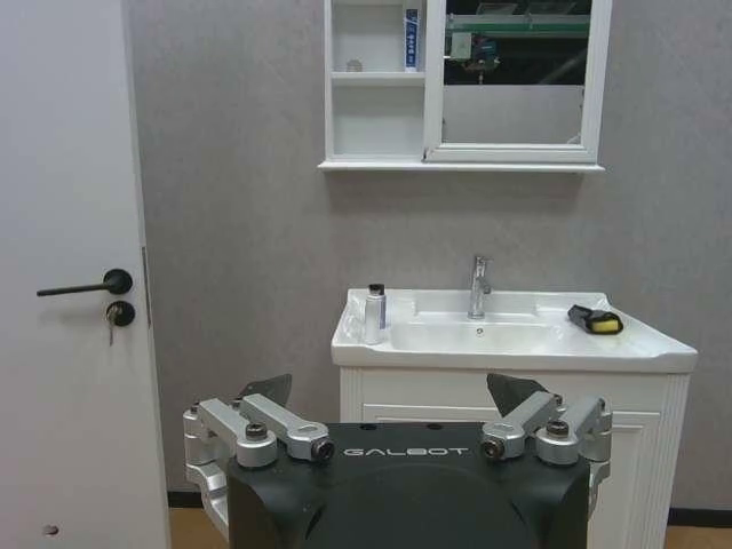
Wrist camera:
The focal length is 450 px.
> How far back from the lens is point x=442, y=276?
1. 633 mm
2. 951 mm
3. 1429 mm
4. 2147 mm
3
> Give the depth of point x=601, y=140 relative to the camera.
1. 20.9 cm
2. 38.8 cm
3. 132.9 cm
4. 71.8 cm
3
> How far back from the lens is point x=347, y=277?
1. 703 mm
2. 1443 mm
2
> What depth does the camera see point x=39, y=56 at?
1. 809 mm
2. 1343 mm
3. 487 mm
1
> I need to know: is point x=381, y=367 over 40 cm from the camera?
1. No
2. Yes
2
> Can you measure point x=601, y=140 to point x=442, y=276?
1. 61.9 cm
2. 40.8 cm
1
